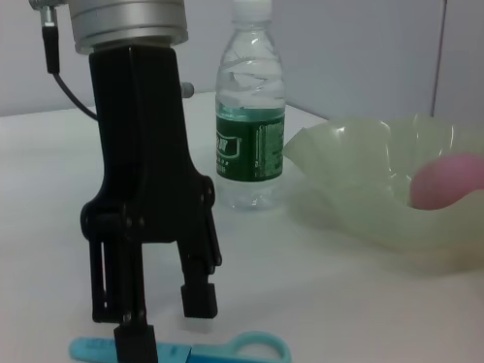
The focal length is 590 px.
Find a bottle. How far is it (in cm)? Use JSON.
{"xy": [250, 101], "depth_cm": 47.5}
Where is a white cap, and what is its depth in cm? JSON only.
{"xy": [248, 9], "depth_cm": 45.7}
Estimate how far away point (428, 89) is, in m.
0.61
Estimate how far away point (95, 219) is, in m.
0.27
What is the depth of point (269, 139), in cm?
48.6
